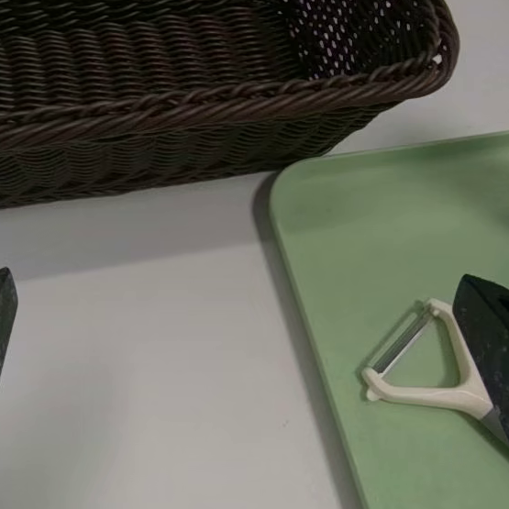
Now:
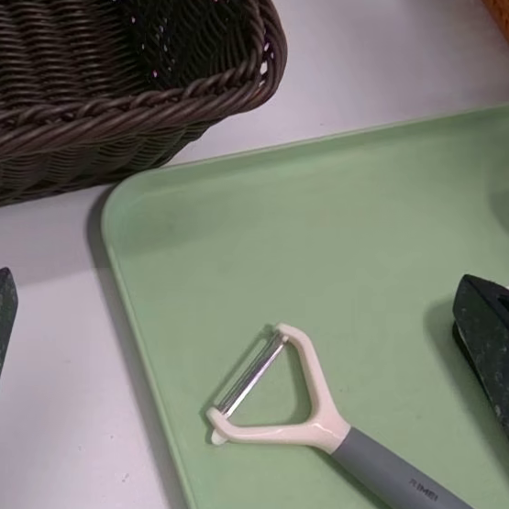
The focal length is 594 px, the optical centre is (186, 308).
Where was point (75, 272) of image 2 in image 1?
[245, 244]
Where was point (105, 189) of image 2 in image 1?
[270, 174]
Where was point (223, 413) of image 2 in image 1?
[378, 373]
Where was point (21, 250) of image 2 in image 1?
[198, 222]
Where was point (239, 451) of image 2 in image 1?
[392, 409]
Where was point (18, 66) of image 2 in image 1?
[196, 67]
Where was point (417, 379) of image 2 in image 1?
out of view
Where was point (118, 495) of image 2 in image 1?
[280, 437]
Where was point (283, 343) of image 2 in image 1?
[433, 317]
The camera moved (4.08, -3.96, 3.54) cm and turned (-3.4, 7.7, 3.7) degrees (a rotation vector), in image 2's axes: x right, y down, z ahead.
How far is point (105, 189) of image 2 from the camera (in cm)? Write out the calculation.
In image 1: (270, 174)
Lens distortion: small
Corrected for the turn = (270, 174) rotated by (3.4, -7.7, -3.7) degrees = (180, 135)
Shift in x = 180 - 105 = 75 px
Pixels from centre = 180 - 186 = -6 px
Depth = (focal length * move right - pixels from centre * move ahead) / shift = (594 * 4.08 - (-6) * 3.54) / 75 = (2423.52 - (-21.24)) / 75 = 2444.76 / 75 = 32.6 cm
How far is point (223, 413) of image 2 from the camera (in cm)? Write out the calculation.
In image 1: (378, 373)
Lens distortion: small
Corrected for the turn = (378, 373) rotated by (3.4, -7.7, -3.7) degrees = (295, 326)
Shift in y = 326 - 413 = -87 px
Pixels from centre = 326 - 308 = 18 px
Depth = (focal length * move down - pixels from centre * move ahead) / shift = (594 * (-3.96) - 18 * 3.54) / (-87) = (-2352.24 - 63.72) / (-87) = -2415.96 / (-87) = 27.8 cm
